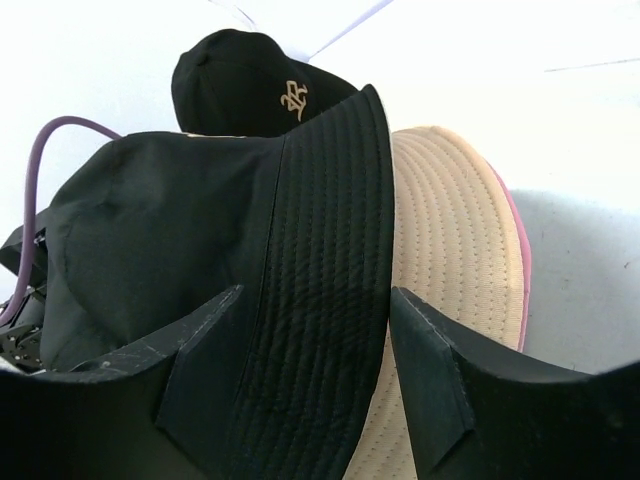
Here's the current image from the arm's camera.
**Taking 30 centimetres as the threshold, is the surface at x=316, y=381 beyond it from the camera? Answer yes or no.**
no

